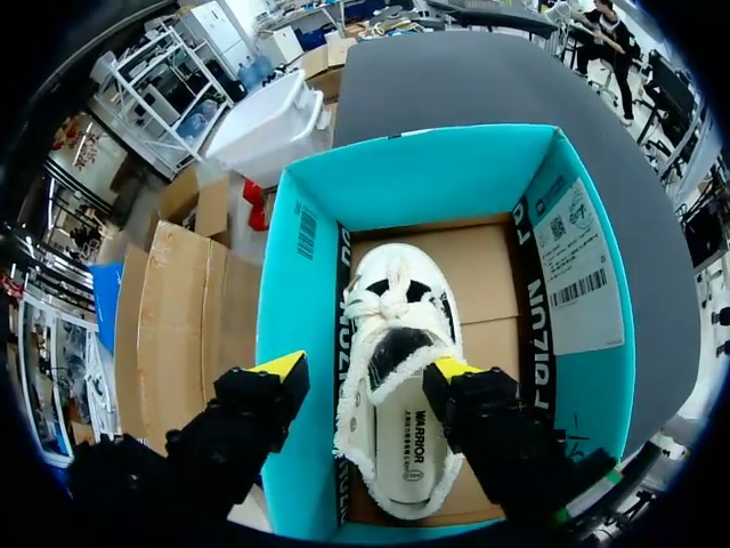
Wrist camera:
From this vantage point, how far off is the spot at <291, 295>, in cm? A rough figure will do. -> 16 centimetres.
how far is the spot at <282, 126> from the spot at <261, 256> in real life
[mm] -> 851 millimetres.
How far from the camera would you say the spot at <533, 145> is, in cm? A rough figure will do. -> 13 centimetres.
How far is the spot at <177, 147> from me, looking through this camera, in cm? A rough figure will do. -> 184 centimetres.
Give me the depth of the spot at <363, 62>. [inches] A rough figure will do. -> 19 inches.
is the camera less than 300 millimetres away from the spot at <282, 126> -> No.
